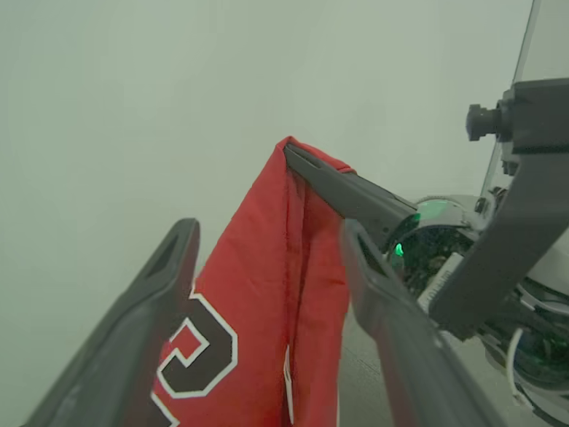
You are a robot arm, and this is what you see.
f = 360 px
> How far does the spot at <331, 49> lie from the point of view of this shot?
about 818 mm
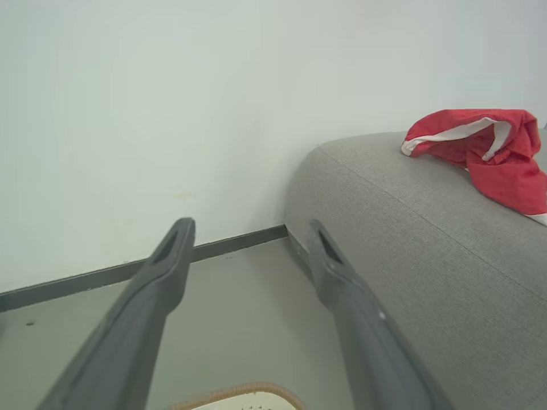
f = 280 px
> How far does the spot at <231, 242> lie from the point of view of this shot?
about 767 mm
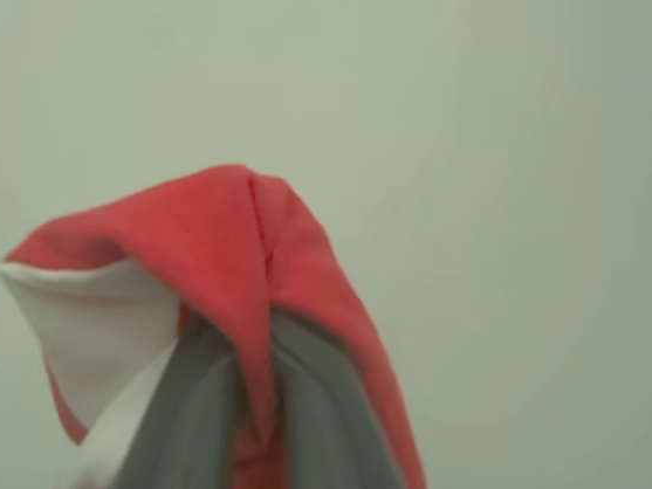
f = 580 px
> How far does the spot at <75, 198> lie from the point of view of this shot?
about 572 mm
